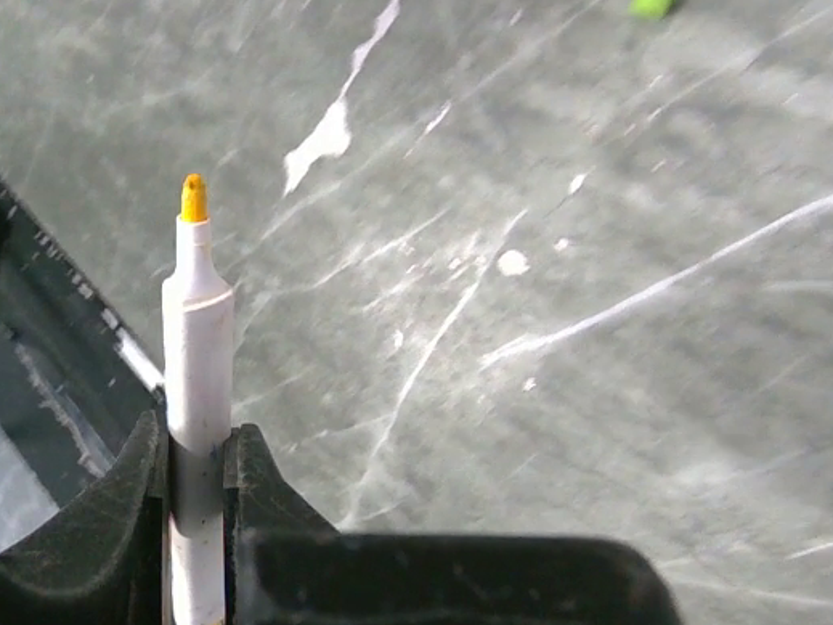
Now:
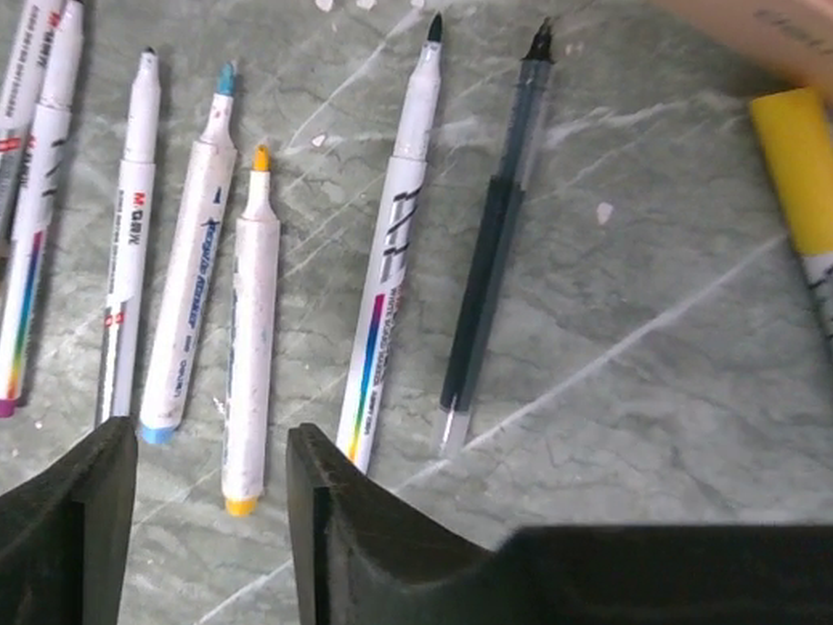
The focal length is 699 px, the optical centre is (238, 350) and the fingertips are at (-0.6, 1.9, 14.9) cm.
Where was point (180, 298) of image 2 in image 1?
out of view
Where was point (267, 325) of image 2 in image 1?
out of view
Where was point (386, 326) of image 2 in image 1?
out of view
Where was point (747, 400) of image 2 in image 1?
out of view
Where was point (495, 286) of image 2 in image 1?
out of view
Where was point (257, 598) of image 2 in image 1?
[824, 223]
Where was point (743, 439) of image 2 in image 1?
out of view
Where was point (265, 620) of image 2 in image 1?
[825, 262]
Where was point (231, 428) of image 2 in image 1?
out of view
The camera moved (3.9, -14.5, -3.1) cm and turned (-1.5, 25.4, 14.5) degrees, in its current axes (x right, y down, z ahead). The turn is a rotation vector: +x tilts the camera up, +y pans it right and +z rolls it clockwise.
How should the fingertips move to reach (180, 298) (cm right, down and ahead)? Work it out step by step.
In image 1: out of view, so can't triangulate
Depth by eye ≈ 20.4 cm
Right of the camera = (x - centre x) · depth / focal length = (180 - 238) · 20.4 / 699 = -1.7 cm
Down from the camera = (y - centre y) · depth / focal length = (298 - 350) · 20.4 / 699 = -1.5 cm
From the fingertips = (right, down, depth) - fingertips = (-1.7, -1.5, 20.4) - (-0.6, 1.9, 14.9) = (-1.1, -3.4, 5.5) cm
Between the fingers? no
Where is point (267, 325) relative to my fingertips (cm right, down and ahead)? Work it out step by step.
In image 1: out of view, so can't triangulate
Depth by eye ≈ 20.6 cm
Right of the camera = (x - centre x) · depth / focal length = (267 - 238) · 20.6 / 699 = 0.9 cm
Down from the camera = (y - centre y) · depth / focal length = (325 - 350) · 20.6 / 699 = -0.7 cm
From the fingertips = (right, down, depth) - fingertips = (0.9, -0.7, 20.6) - (-0.6, 1.9, 14.9) = (1.5, -2.6, 5.7) cm
Between the fingers? no
